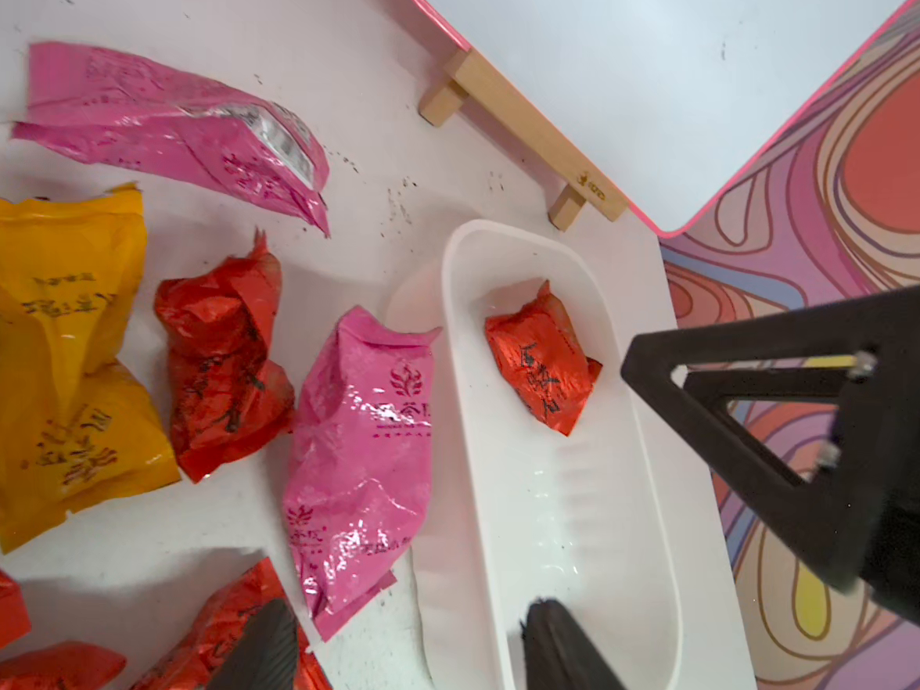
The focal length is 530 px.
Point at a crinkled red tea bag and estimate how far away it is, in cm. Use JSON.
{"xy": [544, 364], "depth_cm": 34.8}
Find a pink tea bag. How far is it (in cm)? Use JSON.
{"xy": [362, 433], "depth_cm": 20.2}
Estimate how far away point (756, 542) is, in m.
0.57
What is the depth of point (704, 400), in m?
0.17
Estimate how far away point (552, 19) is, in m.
0.35
